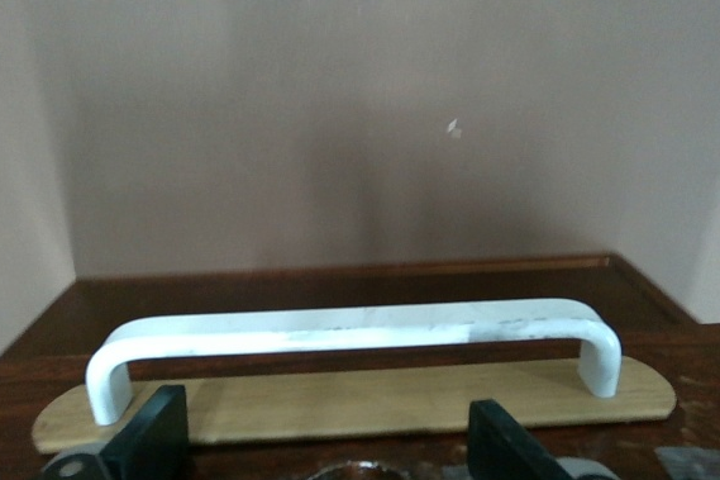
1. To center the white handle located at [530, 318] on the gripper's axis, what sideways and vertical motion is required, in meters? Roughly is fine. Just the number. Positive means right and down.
(0.06, -0.03)
